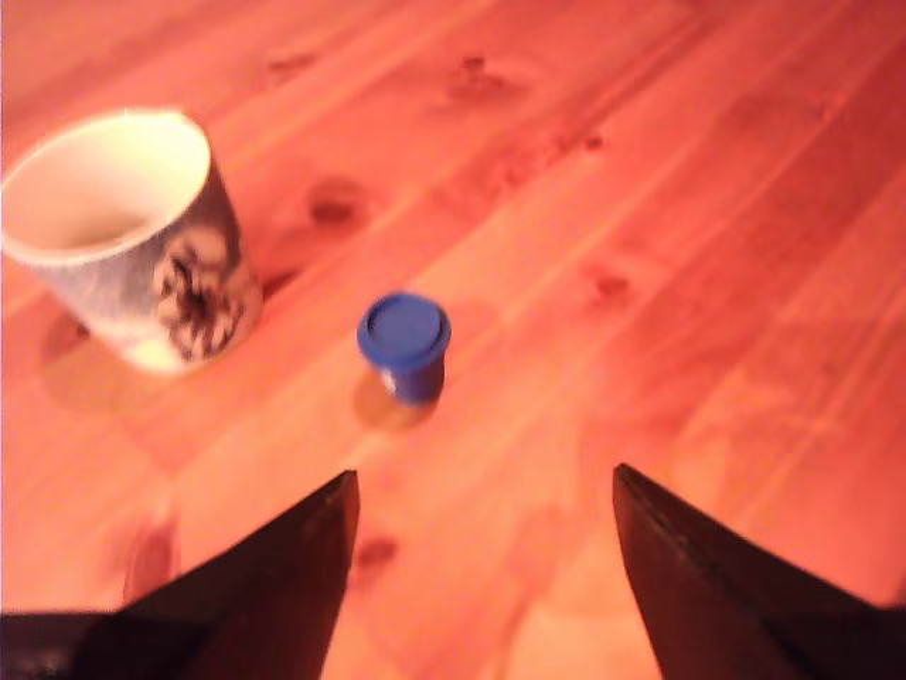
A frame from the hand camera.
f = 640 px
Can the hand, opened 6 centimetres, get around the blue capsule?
Yes
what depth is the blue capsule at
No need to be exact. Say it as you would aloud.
Twenty-four centimetres
